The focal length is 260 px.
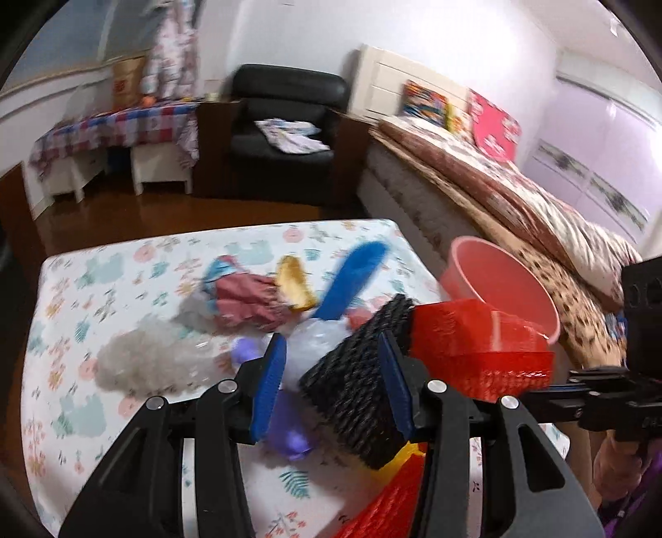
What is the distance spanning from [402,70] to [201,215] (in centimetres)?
170.6

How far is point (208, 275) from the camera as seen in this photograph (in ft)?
0.634

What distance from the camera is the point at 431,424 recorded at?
6.3 centimetres

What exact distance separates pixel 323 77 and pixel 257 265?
175.3 cm

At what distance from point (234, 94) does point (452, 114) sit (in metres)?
1.626

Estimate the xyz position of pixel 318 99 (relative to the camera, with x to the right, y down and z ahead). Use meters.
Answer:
(-0.089, -1.161, 1.418)

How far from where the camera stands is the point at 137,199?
3.693 ft

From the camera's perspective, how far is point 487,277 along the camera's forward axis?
0.417 m

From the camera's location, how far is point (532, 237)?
1.704ft

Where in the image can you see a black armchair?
[286,120]

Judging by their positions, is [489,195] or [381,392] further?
[489,195]

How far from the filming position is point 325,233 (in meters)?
0.338

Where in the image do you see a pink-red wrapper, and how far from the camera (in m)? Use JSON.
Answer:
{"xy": [244, 298], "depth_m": 0.197}

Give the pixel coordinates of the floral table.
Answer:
(83, 290)

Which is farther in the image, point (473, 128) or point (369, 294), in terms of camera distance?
point (473, 128)

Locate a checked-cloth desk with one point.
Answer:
[124, 124]

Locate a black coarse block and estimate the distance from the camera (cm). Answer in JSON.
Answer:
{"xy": [356, 373], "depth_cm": 13.3}

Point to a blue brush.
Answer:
[356,277]

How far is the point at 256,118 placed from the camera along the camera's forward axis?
4.342 ft

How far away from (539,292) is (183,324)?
519 mm

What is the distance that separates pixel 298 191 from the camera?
4.323ft

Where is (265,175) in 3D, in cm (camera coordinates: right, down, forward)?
(-34.6, -50.3, 121.7)
